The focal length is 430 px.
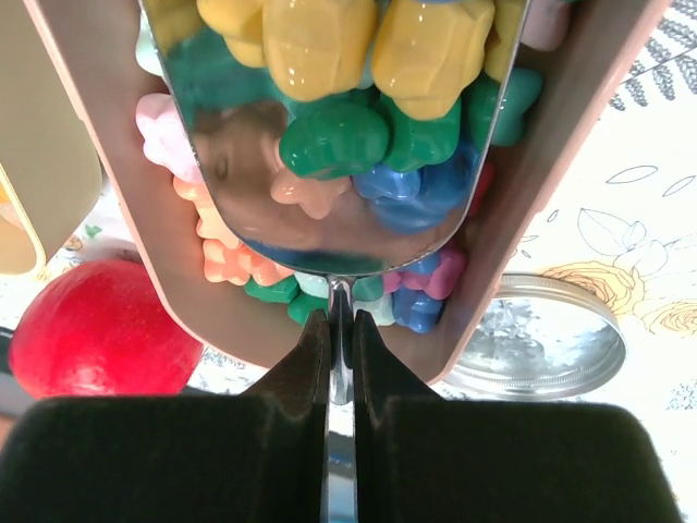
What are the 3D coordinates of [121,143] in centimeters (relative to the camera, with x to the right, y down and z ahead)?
(-5.6, -3.0, 10.4)

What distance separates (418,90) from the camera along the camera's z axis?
0.255 feet

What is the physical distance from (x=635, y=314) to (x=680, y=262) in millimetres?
31

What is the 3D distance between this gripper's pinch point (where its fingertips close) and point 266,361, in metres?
0.04

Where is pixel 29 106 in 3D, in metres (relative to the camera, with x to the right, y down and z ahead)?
(-0.086, -0.043, 0.113)

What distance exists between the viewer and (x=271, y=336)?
17.3 centimetres

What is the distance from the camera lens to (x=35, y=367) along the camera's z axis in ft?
0.56

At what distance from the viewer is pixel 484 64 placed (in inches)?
3.09

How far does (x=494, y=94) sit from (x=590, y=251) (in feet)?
0.30

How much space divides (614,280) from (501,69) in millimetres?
111

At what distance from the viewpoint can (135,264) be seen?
20.0 centimetres

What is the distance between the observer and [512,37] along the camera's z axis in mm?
71

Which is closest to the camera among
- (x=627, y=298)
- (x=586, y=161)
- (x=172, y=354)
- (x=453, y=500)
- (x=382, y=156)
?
(x=453, y=500)

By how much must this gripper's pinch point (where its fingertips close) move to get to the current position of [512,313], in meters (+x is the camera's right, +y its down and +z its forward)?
(0.069, 0.000, 0.027)

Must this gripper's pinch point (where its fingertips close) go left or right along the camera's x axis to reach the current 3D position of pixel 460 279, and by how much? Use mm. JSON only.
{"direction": "right", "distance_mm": 38}

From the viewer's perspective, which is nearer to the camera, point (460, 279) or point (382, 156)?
point (382, 156)

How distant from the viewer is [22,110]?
0.365 feet

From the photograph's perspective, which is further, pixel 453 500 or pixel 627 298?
pixel 627 298

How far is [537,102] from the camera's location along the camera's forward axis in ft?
0.31

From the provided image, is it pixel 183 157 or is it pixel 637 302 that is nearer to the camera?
pixel 183 157

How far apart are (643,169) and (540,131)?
0.05 metres

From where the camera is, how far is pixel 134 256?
0.21 m

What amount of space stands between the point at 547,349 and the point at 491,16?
157 millimetres

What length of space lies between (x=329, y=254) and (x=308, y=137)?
0.03m

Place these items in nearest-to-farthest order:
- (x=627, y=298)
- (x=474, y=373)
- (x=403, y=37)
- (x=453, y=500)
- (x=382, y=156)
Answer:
(x=453, y=500), (x=403, y=37), (x=382, y=156), (x=627, y=298), (x=474, y=373)

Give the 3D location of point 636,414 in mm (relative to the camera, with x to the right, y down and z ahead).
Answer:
(151, 78, 222)

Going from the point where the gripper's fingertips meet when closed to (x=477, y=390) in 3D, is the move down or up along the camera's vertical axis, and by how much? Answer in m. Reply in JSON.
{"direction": "down", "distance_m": 0.050}
